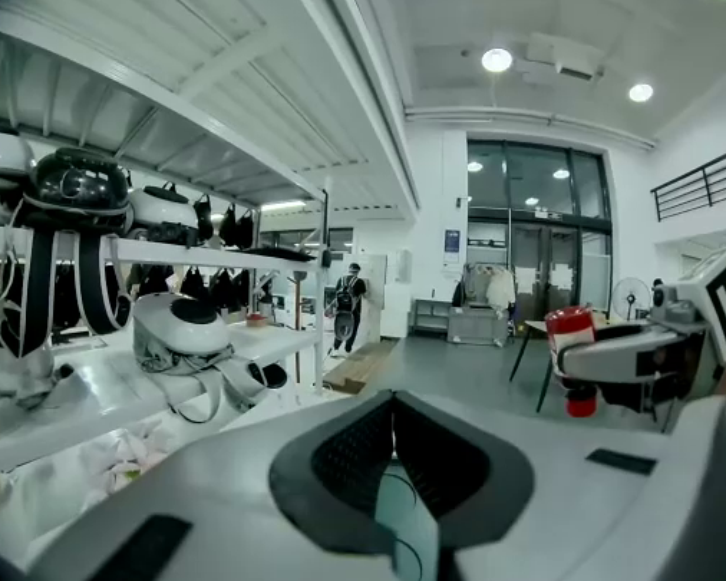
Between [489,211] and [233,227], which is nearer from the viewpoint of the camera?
[233,227]

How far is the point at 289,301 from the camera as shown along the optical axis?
523.5cm

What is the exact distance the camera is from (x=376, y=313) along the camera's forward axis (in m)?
4.290

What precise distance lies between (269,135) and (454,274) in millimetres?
3815

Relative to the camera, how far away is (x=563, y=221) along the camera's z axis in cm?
339.3

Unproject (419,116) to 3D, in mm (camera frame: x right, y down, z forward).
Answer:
(1165, -3878, 3899)

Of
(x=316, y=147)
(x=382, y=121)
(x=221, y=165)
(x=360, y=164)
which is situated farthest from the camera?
(x=360, y=164)

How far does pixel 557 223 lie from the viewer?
345.8 centimetres

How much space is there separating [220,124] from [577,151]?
684.3cm

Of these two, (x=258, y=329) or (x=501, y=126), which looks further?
(x=501, y=126)

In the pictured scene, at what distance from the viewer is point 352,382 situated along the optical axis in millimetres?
2494

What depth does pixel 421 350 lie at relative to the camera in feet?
11.206

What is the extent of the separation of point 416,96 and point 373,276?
416.1cm

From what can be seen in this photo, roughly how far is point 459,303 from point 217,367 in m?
4.078

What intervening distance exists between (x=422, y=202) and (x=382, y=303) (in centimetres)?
226.6

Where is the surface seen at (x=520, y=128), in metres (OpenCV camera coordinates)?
(3.429, -3.668, 3.368)

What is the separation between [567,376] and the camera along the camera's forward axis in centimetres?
12.5

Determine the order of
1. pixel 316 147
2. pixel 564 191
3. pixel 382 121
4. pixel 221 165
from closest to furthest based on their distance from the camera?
pixel 221 165
pixel 382 121
pixel 316 147
pixel 564 191

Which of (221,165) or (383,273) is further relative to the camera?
(383,273)

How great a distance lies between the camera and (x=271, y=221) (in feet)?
17.402

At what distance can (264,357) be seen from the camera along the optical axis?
0.938 meters

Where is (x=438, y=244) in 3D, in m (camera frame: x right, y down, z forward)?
(1.512, -0.932, 4.144)

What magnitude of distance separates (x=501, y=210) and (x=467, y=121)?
2148 millimetres
